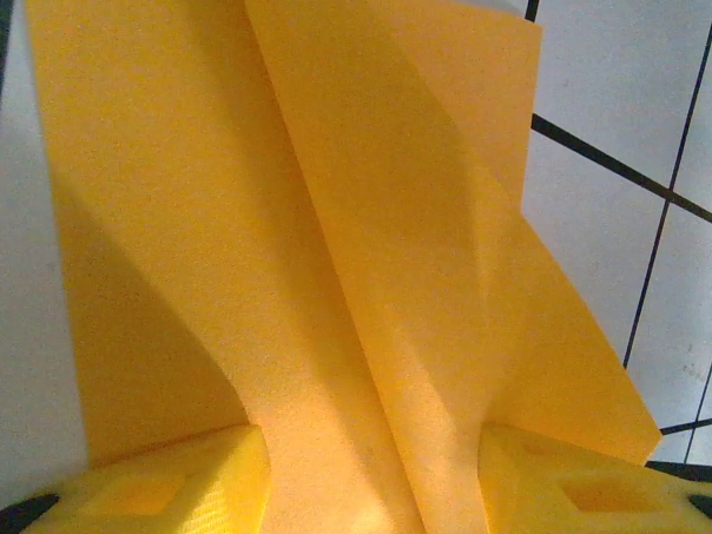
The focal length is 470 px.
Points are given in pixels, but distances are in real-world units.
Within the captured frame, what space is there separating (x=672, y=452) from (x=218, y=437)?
9.56 inches

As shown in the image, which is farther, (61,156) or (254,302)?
(254,302)

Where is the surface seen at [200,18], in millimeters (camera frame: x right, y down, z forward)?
(-24, -39, 73)

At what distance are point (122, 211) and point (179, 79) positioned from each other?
0.074 ft

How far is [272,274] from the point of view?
8.8cm

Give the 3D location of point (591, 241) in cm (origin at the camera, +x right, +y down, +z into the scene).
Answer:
(7.6, -0.8, 14.9)

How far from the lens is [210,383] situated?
0.277 feet

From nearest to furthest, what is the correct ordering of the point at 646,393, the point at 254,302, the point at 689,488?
the point at 689,488 < the point at 254,302 < the point at 646,393

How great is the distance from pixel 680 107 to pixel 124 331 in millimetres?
193

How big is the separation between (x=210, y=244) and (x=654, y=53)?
156 mm

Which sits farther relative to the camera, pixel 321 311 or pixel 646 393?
pixel 646 393

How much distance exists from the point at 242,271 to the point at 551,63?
0.098 m

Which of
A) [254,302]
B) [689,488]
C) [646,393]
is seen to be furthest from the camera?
[646,393]

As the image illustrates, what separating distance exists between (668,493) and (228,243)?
0.077 meters

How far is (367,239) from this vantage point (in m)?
0.087

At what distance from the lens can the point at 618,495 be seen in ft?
0.222

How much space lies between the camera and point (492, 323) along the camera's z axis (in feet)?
0.308

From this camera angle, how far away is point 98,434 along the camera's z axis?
0.075 metres

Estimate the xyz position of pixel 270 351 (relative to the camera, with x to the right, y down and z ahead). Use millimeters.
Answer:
(-17, 16, 90)

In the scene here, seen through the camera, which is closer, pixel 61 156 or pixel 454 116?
pixel 61 156

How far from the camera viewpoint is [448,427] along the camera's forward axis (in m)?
0.098

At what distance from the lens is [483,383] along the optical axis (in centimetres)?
9.6

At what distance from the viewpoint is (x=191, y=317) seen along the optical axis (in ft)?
0.265
